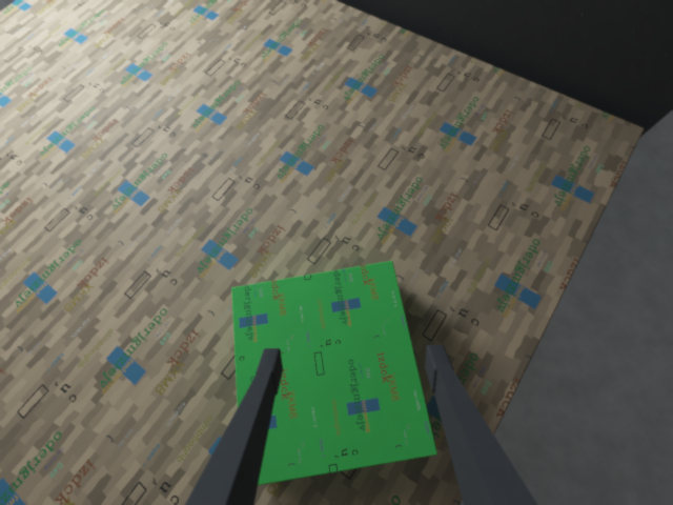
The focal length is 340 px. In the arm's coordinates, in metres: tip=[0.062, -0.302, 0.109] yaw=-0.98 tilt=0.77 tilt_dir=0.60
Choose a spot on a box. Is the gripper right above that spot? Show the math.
Box: pixel (333, 371)
Where the gripper would land if lowered vertically: (354, 368)
Error right in the picture ≈ -0.020 m
Error up in the picture ≈ -0.002 m
Picture right, in the arm's axes = (cos(yaw), sin(yaw)) = (cos(-0.98), sin(-0.98)) = (0.557, -0.830)
Picture up, in the arm's axes = (-sin(yaw), cos(yaw)) = (0.830, 0.557)
Move = error right × picture right + error up × picture up = -0.020 × (0.557, -0.830) + (-0.002) × (0.830, 0.557) = (-0.013, 0.015) m
New position = tip + move = (0.062, -0.302) + (-0.013, 0.015) = (0.049, -0.287) m
Distance to move = √((-0.013)² + 0.015²) = 0.01985 m
Lined up (within 0.02 m)? 0.01985 < 0.02, so yes
